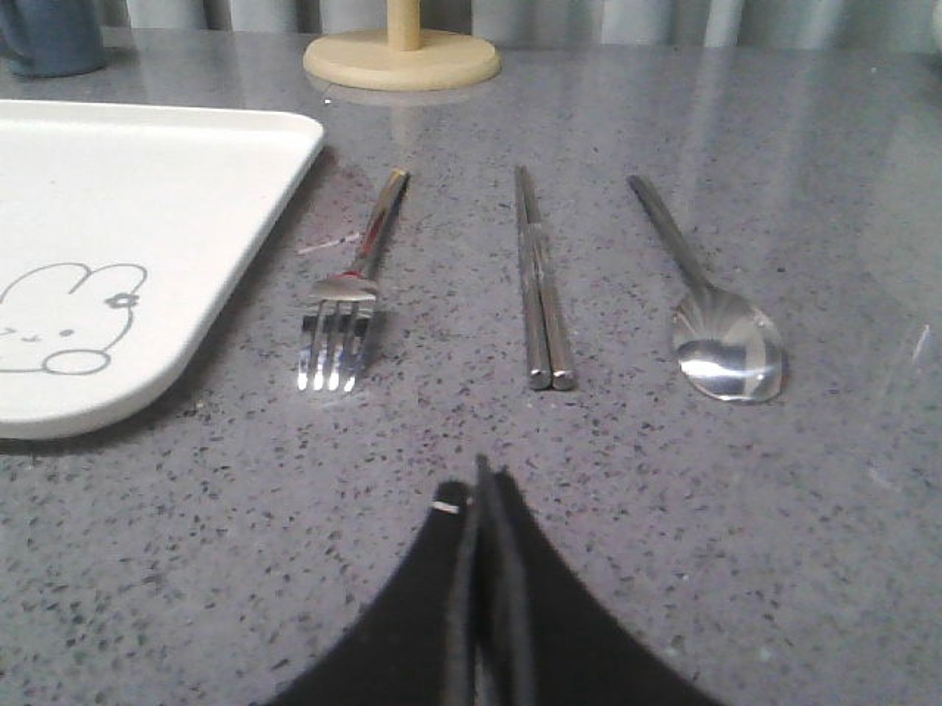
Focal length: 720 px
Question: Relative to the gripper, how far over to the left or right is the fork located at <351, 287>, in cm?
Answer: Left 4.4 cm

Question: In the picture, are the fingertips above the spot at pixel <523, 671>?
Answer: Yes

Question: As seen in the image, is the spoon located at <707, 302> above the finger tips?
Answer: Yes

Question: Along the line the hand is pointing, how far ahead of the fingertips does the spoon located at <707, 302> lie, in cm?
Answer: 16.5 cm

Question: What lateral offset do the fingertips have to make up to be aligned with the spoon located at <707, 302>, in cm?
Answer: Right 8.7 cm

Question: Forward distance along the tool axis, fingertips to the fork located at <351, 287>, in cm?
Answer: 14.3 cm

